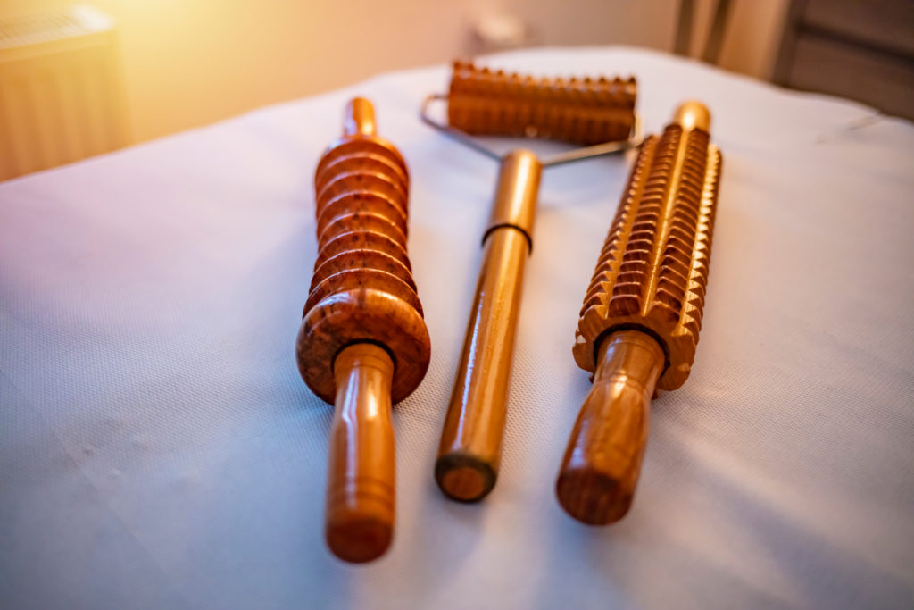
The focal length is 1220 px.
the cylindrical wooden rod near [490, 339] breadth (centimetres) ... 2.7
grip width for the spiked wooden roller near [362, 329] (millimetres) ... 64
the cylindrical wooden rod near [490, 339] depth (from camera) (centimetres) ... 69.8
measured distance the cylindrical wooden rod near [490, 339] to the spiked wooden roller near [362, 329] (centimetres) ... 9.4
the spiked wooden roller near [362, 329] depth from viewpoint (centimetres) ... 63.4
